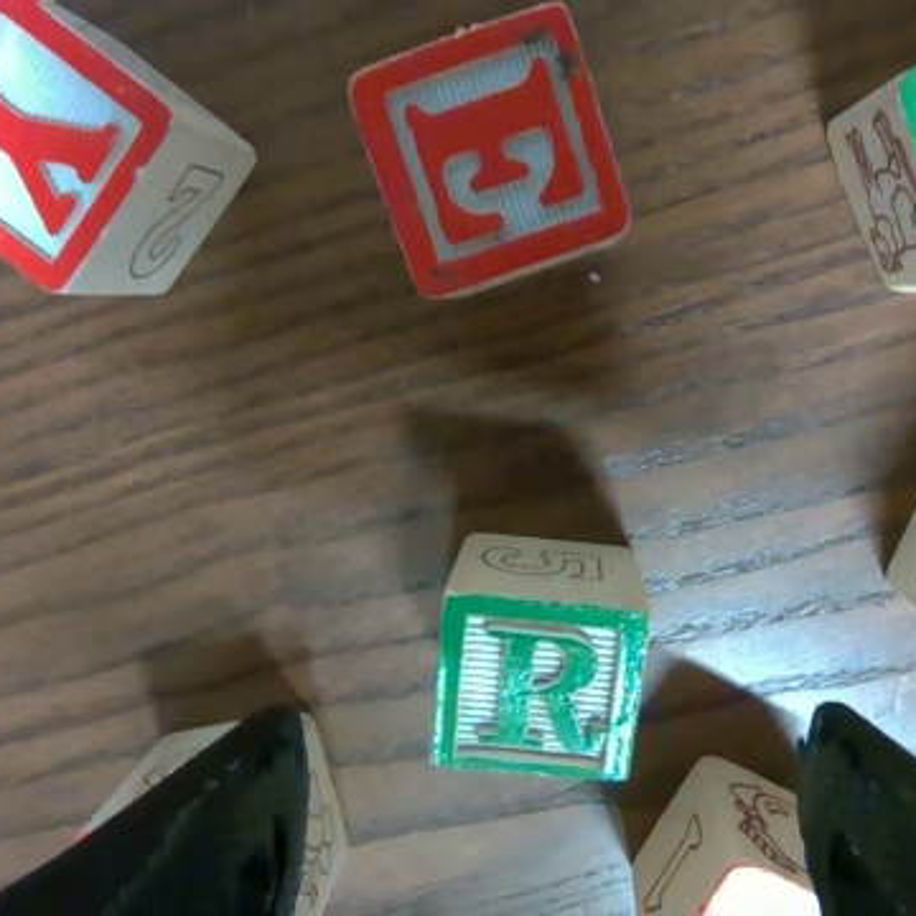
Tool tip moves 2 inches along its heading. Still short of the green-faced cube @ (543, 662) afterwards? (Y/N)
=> N
